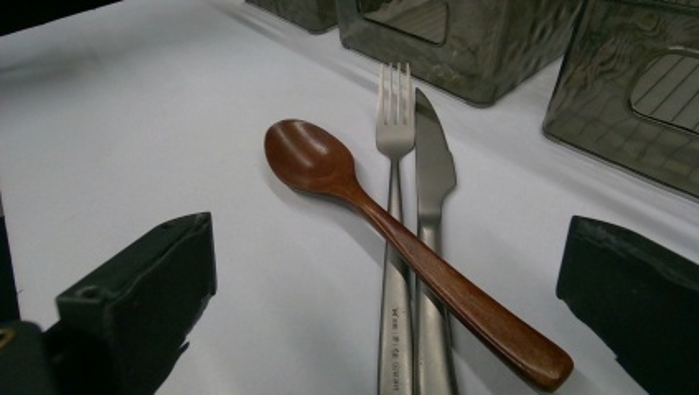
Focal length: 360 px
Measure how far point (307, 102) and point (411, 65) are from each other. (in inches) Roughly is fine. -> Around 3 in.
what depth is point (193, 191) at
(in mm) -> 207 mm, roughly.
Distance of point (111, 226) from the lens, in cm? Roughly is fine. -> 20 cm from the camera.
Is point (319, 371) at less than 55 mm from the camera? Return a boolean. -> False
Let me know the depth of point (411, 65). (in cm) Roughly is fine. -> It's 25 cm away.
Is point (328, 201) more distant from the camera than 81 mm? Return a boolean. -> True
